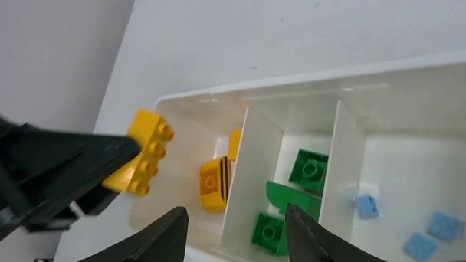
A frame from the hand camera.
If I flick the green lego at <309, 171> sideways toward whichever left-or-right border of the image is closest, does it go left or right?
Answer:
right
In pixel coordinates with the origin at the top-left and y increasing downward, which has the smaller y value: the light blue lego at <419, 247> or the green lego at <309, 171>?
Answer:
the green lego
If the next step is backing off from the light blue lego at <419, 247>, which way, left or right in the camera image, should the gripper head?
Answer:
left
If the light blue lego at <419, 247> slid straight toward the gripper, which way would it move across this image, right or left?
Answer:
left
